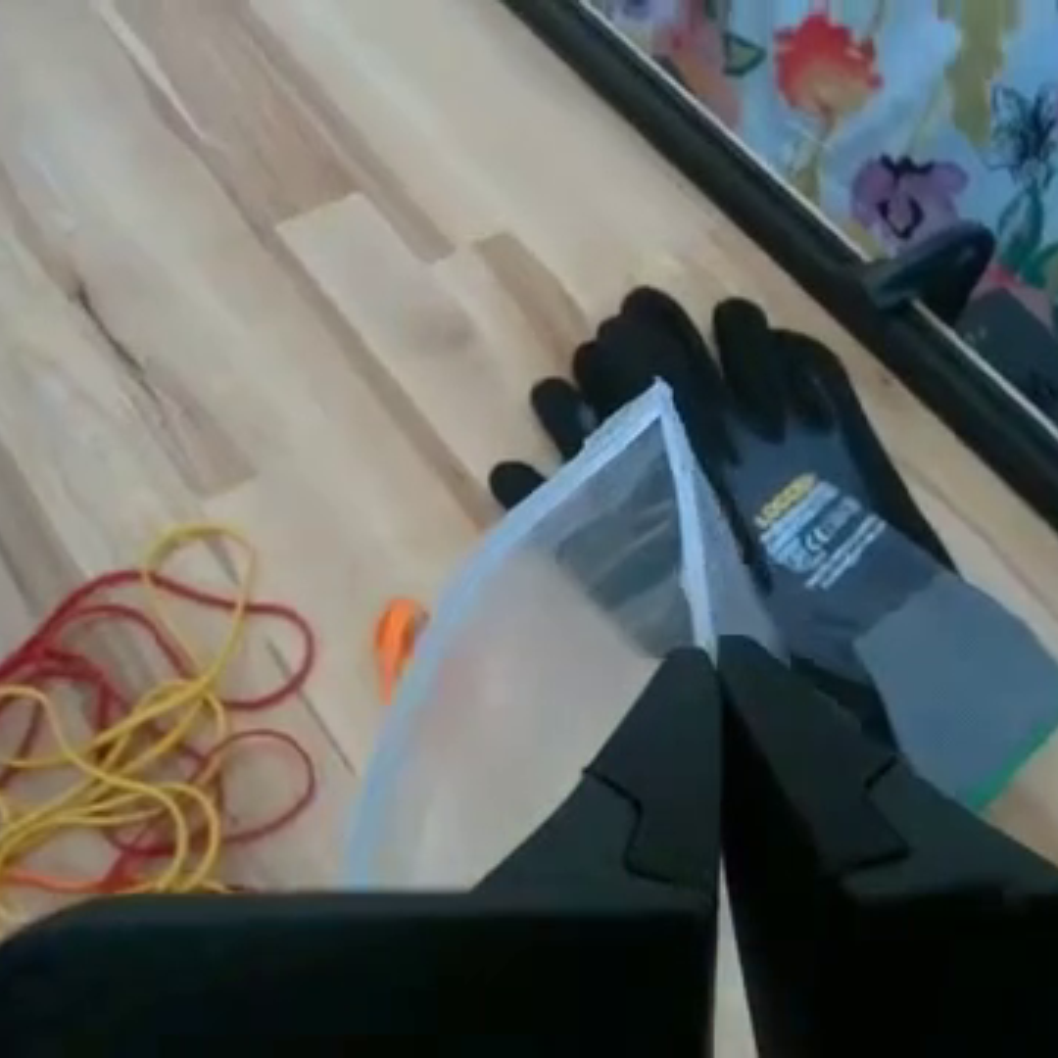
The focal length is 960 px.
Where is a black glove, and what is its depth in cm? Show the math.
Pixel: (839, 542)
Edges: (607, 322), (1051, 728)
Size in the image = sqrt((1051 - 607)^2 + (728 - 322)^2) = 602 px
Actual size ≈ 21.7 cm
Depth = focal length * actual size / size in the image = 960 * 21.7 / 602 = 34.6 cm
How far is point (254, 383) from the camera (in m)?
0.37
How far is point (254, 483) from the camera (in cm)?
34.6
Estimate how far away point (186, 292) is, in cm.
38.3
